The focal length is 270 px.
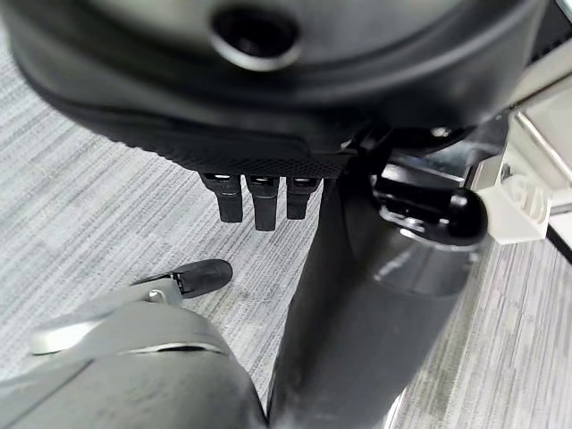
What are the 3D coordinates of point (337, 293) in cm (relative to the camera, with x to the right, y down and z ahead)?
(1.1, 2.0, 7.9)

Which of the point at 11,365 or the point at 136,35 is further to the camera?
the point at 11,365

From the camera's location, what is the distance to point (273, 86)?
5.3cm

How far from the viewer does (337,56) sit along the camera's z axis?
4.9 centimetres

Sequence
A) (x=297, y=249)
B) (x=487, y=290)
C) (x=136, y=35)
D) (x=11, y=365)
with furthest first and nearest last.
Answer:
(x=487, y=290) > (x=297, y=249) > (x=11, y=365) > (x=136, y=35)

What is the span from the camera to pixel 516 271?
40.19 inches

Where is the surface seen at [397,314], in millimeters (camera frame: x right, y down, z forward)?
(26, 24, 72)

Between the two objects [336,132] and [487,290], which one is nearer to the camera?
[336,132]

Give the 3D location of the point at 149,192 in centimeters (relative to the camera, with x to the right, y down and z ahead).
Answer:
(-31.6, -6.7, 56.9)

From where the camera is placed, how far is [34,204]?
1.609 feet

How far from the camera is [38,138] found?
0.510 m

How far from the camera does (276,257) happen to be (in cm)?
67.5

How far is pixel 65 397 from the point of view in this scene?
11.2 centimetres

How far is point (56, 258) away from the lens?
1.610ft

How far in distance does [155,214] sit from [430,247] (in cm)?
60.2

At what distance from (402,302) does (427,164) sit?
0.121 ft

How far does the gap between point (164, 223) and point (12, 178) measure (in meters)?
0.264

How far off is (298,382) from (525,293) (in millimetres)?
1268

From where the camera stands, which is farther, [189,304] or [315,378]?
[189,304]

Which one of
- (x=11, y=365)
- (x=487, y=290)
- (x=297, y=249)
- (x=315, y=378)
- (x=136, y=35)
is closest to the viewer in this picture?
(x=136, y=35)

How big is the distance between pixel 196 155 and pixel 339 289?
5.6 cm

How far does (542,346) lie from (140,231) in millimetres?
1378

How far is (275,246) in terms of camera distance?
2.221 feet
